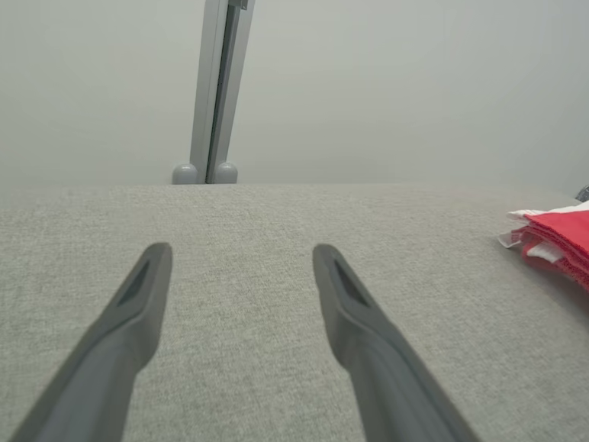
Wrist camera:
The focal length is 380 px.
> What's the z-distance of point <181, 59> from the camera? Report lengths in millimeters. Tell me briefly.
That's 486 mm.
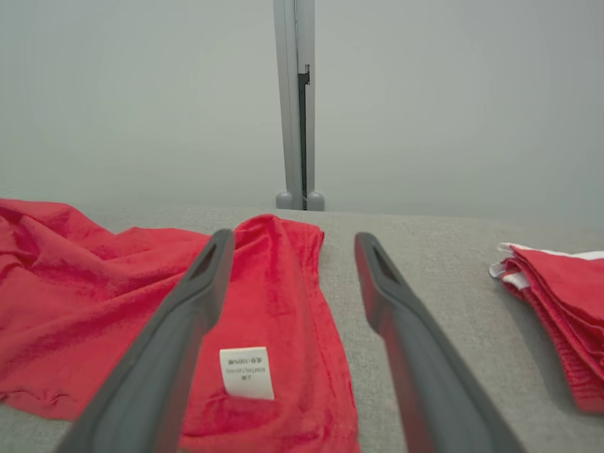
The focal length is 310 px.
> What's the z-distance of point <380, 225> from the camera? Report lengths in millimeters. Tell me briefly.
That's 363 mm.
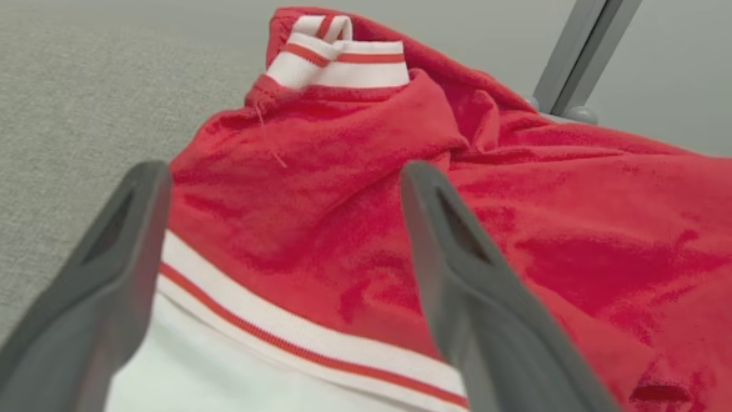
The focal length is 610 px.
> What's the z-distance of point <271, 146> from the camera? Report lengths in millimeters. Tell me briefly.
That's 191 mm.
